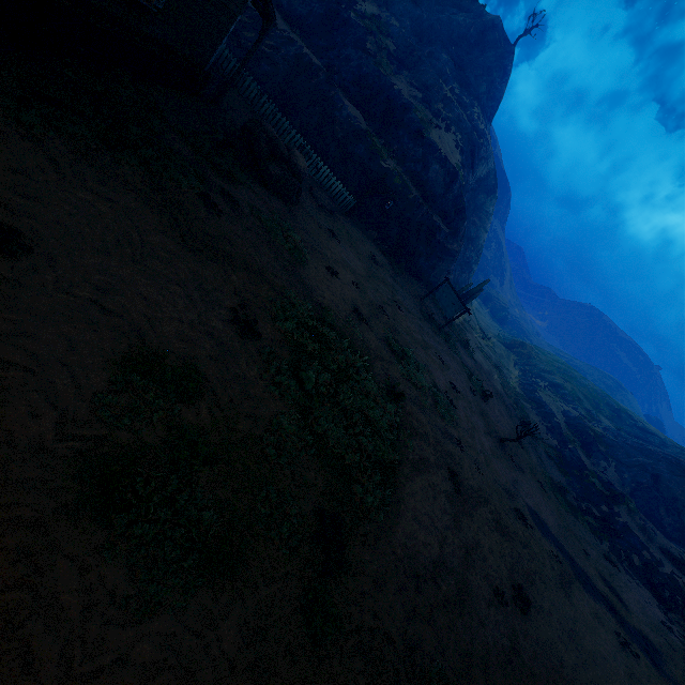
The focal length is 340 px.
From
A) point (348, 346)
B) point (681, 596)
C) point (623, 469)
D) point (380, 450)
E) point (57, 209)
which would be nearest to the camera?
point (57, 209)

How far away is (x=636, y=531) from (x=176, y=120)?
29.5 m

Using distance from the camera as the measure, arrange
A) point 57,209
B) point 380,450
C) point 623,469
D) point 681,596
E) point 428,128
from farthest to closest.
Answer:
point 623,469, point 428,128, point 681,596, point 380,450, point 57,209

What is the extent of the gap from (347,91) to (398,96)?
3.95 metres

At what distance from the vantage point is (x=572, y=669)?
8.28m

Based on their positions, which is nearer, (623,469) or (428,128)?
(428,128)

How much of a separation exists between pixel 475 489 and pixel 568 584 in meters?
4.51

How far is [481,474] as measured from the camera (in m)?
11.8

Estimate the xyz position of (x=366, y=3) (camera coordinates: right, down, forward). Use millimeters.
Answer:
(1969, -27694, 28000)

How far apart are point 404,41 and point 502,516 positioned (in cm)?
3698

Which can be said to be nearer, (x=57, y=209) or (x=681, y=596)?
(x=57, y=209)

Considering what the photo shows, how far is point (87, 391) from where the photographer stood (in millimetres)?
3861

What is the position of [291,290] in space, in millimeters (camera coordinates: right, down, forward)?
(-1319, -1346, 8883)

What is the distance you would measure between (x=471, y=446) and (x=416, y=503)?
5.92m

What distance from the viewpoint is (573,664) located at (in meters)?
8.44

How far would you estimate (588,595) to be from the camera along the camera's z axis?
11.4 m

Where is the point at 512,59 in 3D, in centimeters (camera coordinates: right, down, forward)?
(1913, -3193, 3862)

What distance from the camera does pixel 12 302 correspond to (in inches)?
151

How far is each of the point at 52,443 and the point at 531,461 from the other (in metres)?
21.7

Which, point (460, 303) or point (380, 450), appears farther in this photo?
point (460, 303)

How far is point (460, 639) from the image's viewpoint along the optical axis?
6160 millimetres

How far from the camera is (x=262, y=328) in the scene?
7.14 meters

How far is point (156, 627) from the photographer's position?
312 centimetres
